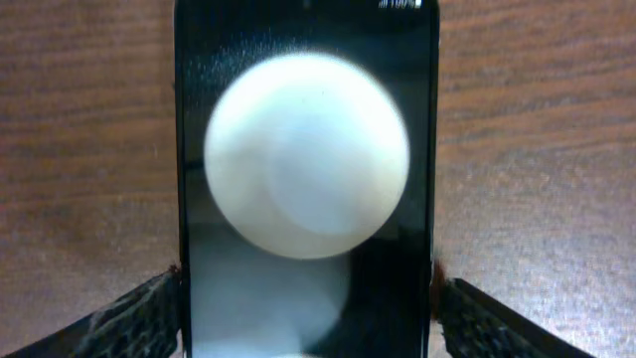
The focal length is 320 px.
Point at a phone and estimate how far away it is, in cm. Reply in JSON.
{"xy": [281, 301], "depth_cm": 9.7}
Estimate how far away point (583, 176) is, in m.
0.099
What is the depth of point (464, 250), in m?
0.101
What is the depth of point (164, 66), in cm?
9.8
